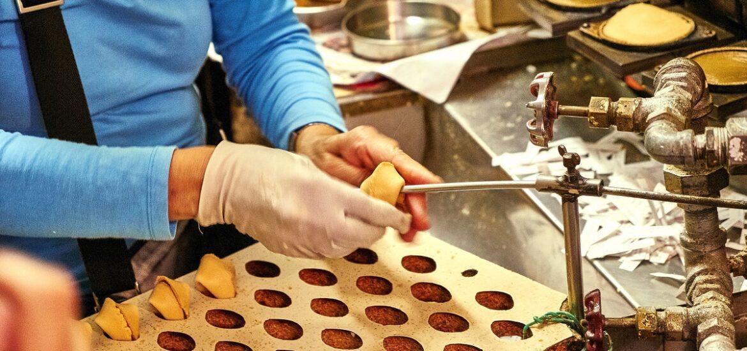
Please report the distance between the lens and the white latex glove. Measure in cm. 92.9cm
what is distance of the metal pipe at (469, 187) to the camera
Measure in cm. 93.1cm
i need the depth for the folded fortune cookie at (216, 277)
Measure in cm. 102.4cm
